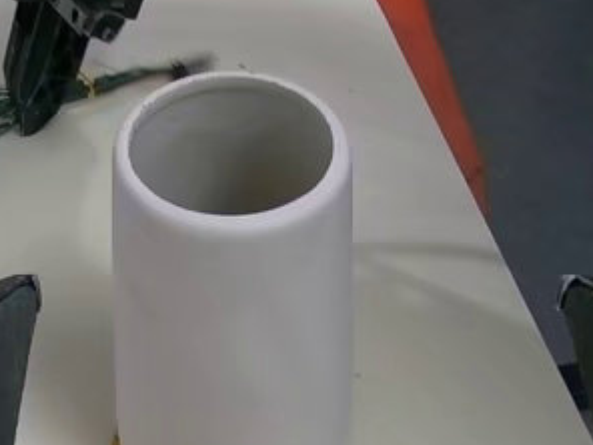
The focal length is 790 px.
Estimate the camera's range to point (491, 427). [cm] 29.0 cm.
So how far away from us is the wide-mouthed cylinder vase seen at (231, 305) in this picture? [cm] 18.6 cm.
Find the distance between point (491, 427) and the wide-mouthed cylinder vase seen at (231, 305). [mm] 146 mm.
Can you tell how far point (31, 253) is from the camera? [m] 0.336 m.
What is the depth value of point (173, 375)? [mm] 205 mm.
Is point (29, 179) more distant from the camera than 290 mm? Yes.
